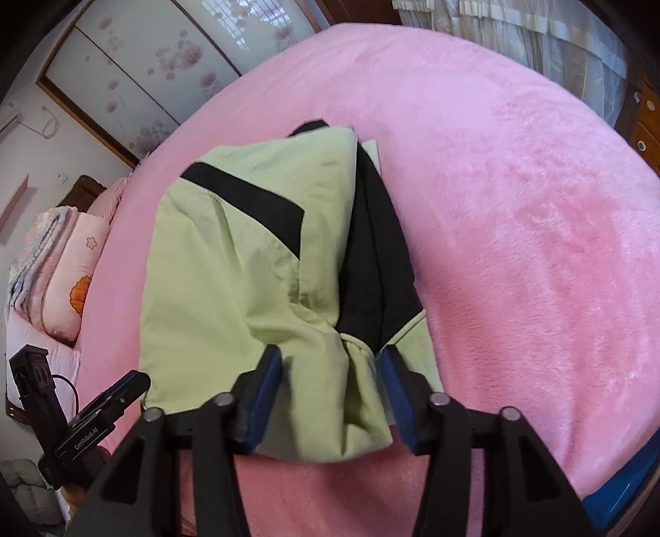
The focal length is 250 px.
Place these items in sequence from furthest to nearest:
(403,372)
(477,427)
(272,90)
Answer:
1. (272,90)
2. (403,372)
3. (477,427)

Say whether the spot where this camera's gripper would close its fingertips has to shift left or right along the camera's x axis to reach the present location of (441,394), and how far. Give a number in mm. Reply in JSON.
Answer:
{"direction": "right", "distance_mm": 37}

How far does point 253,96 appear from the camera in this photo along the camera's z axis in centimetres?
58.2

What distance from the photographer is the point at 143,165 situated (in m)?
1.189

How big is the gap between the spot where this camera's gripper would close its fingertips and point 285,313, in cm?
3.4

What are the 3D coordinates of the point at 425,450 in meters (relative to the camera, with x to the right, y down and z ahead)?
(0.029, 0.050, 0.062)

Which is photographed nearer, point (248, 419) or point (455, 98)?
point (248, 419)

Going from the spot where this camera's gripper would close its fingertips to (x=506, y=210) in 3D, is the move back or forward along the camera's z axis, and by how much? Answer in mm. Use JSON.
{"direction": "forward", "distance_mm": 23}

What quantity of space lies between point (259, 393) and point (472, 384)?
0.112 metres

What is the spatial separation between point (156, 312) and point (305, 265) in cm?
13.6

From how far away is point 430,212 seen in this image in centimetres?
17.8

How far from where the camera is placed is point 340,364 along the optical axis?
0.366 ft

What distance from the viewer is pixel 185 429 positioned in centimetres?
6.2

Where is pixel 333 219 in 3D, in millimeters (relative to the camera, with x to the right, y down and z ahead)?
(1, -40, 151)

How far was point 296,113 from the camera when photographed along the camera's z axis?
35.2 cm

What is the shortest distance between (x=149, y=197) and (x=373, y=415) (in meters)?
0.901

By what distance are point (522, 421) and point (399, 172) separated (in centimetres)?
20.9

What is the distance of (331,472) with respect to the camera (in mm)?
129

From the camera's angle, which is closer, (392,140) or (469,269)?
(469,269)

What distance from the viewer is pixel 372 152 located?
0.709 ft

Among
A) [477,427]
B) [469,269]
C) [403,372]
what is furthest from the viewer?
[469,269]

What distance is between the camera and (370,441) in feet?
0.331

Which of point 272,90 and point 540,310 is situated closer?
point 540,310

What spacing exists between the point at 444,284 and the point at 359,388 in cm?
8.5

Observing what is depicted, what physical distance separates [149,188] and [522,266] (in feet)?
3.402

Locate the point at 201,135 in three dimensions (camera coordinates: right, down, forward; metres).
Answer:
(-0.428, -0.490, 0.647)

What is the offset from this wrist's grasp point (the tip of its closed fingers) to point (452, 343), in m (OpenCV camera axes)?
(0.069, -0.003, 0.004)
